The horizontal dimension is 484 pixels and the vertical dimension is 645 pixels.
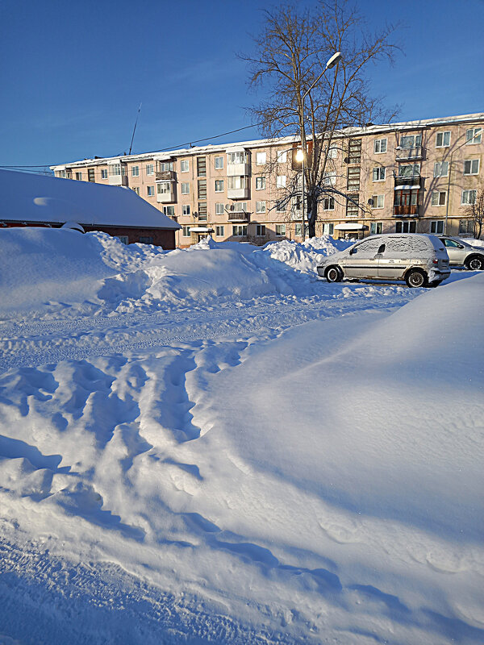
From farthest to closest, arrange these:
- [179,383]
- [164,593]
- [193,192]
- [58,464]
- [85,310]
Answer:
[193,192], [85,310], [179,383], [58,464], [164,593]

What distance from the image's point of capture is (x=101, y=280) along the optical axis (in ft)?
31.0

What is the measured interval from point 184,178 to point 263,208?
11582mm

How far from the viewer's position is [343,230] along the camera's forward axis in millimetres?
42188

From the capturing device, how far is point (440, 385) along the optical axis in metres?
2.92

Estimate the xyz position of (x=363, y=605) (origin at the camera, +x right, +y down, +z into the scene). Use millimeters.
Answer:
(558, 1303, 1790)

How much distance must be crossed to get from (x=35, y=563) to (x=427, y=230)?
43.7 meters

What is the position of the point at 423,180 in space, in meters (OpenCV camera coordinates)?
(18.32, -14.41, 39.41)

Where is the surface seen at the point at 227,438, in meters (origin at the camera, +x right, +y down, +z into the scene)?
(-0.12, 0.90, 3.04)

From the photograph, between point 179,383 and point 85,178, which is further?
point 85,178

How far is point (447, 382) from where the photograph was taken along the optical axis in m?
2.95

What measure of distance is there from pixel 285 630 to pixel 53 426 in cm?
246

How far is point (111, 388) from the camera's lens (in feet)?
13.7

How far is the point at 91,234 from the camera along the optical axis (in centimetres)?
1277

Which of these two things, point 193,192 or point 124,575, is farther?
point 193,192

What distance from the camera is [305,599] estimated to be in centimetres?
185

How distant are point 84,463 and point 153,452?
509mm

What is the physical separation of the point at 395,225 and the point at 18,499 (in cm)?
4373

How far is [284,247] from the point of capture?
1567cm

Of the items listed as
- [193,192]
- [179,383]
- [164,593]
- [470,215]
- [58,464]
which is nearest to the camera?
[164,593]

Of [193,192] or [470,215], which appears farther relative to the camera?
[193,192]

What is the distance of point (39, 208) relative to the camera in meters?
22.5

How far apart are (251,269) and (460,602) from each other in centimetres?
1006
